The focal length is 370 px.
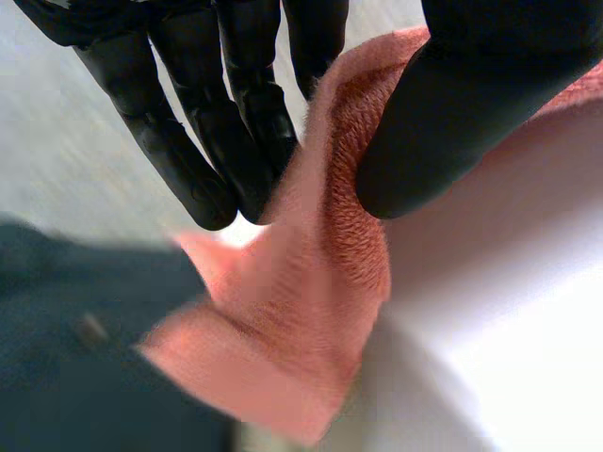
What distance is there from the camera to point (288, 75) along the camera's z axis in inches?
22.24

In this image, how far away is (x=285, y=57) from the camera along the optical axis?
0.56 metres
